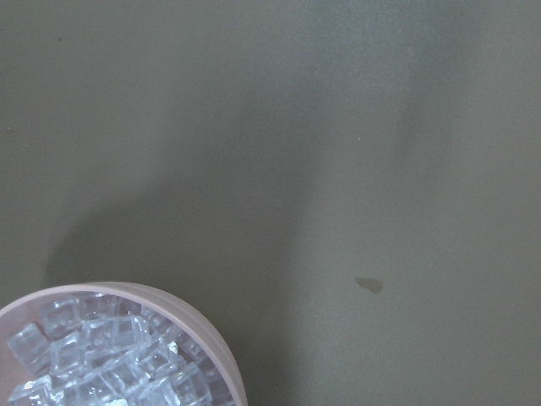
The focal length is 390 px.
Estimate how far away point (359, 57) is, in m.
0.306
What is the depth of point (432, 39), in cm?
30.0
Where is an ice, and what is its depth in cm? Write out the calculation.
Pixel: (29, 344)
Opposite edges: (19, 332), (47, 369)
Size in pixels = √((47 - 19)² + (369 - 332)²) = 46 px
Physical size ≈ 3.4 cm
Distance = focal length · physical size / size in pixels = 390 · 3.4 / 46 = 28.8 cm
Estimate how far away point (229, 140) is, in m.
0.320
